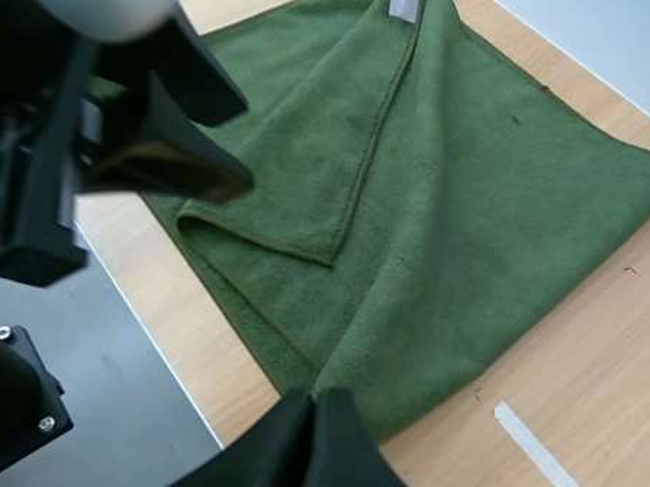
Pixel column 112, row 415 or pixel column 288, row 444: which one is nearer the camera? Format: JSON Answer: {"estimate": "pixel column 288, row 444"}
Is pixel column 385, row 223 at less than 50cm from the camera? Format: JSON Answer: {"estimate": true}
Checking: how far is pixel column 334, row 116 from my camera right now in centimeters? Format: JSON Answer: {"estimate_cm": 46.3}
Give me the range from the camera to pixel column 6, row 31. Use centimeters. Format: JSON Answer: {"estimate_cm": 15.2}
